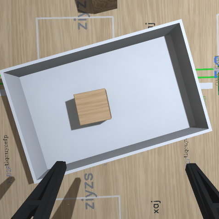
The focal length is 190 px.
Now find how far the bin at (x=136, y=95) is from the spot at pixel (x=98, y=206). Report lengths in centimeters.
23.0
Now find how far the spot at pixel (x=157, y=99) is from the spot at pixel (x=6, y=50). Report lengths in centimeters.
30.2
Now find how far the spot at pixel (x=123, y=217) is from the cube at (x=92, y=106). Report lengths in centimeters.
23.1
